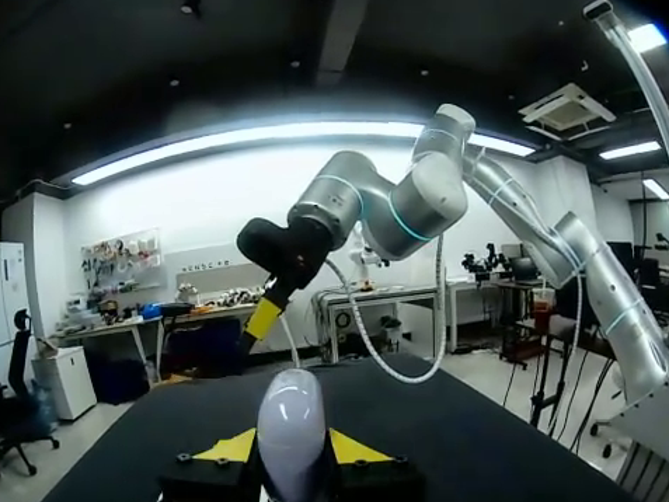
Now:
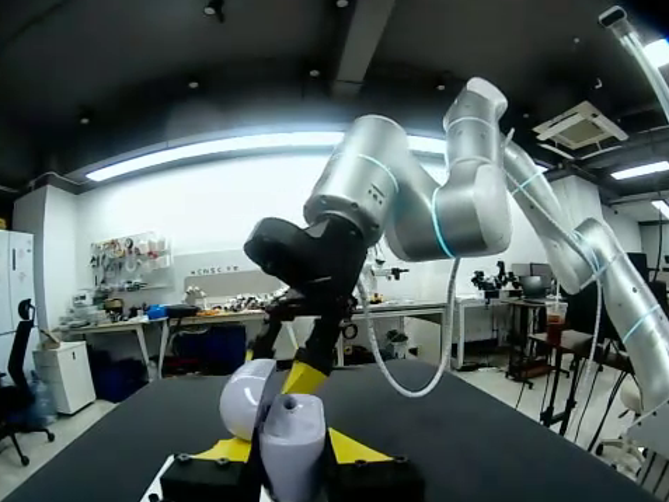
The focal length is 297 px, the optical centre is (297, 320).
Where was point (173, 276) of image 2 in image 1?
[165, 275]
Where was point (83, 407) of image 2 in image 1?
[85, 411]
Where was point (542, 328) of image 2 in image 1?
[531, 313]
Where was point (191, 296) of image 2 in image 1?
[184, 293]
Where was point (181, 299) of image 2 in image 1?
[174, 297]
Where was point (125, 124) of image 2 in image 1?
[108, 126]
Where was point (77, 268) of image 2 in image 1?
[69, 273]
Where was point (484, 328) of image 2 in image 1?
[476, 310]
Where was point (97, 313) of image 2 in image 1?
[92, 317]
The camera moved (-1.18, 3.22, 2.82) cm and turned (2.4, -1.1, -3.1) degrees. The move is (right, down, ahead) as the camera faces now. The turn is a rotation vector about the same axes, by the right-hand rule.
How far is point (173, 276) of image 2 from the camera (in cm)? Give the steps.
Match in image 1: (165, 275)
Lens distortion: too large to triangulate
Depth by eye ≈ 302.2 cm
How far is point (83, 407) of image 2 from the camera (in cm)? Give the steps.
Match in image 1: (85, 411)
Lens distortion: too large to triangulate
Depth by eye ≈ 219.6 cm
